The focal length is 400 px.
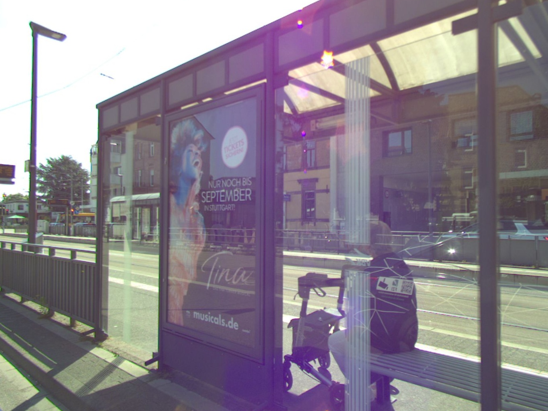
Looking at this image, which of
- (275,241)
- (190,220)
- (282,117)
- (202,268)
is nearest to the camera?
(282,117)

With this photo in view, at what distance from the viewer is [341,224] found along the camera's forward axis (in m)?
2.48

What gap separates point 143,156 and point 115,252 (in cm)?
2869

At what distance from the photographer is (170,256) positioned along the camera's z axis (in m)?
19.9

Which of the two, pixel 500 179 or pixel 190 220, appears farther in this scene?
pixel 190 220

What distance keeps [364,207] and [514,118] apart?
0.87m

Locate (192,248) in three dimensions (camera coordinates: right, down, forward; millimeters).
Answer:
(-3891, 2037, 19619)

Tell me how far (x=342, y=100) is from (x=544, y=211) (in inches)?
1462

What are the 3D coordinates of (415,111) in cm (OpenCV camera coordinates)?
(138, -89, 380)

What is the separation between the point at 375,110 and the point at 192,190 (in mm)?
1713

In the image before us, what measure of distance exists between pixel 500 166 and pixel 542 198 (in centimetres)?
3727

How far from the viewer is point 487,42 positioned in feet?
5.55

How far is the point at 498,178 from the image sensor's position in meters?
1.61

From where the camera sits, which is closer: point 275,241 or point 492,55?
point 492,55

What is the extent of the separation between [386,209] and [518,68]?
0.88 meters

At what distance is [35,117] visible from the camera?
7.14m

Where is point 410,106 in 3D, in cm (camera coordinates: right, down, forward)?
(134, -95, 384)

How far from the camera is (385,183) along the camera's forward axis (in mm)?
2150

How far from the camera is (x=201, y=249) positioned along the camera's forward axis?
1900 centimetres

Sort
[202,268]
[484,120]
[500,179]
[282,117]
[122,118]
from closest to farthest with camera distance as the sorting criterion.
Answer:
1. [500,179]
2. [484,120]
3. [282,117]
4. [122,118]
5. [202,268]

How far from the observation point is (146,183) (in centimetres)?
4903

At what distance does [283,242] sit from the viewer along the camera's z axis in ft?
59.9

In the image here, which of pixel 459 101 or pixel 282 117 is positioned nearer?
pixel 282 117
